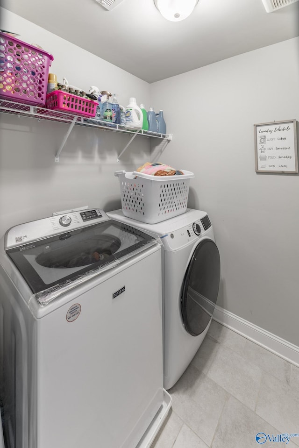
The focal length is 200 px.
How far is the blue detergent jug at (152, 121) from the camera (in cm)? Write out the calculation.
Opposite edges: (151, 107), (153, 132)
Actual span ≈ 24.9 cm
Span in the image = √((153 - 151)² + (132 - 107)²) = 25 px
Distance = focal length · actual span / span in the image = 200 · 24.9 / 25 = 199.2 cm
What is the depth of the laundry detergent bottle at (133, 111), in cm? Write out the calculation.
Opposite edges: (133, 97), (133, 128)
Actual span ≈ 26.5 cm
Span in the image = 128 - 97 = 31 px
Distance = focal length · actual span / span in the image = 200 · 26.5 / 31 = 171.0 cm
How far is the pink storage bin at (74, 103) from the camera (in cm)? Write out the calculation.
Opposite edges: (46, 97), (96, 108)
Actual span ≈ 29.9 cm
Span in the image = √((96 - 46)² + (108 - 97)²) = 51 px
Distance = focal length · actual span / span in the image = 200 · 29.9 / 51 = 117.3 cm
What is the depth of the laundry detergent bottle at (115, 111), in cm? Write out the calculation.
Opposite edges: (114, 94), (117, 124)
Actual span ≈ 23.4 cm
Span in the image = √((117 - 114)² + (124 - 94)²) = 30 px
Distance = focal length · actual span / span in the image = 200 · 23.4 / 30 = 156.0 cm
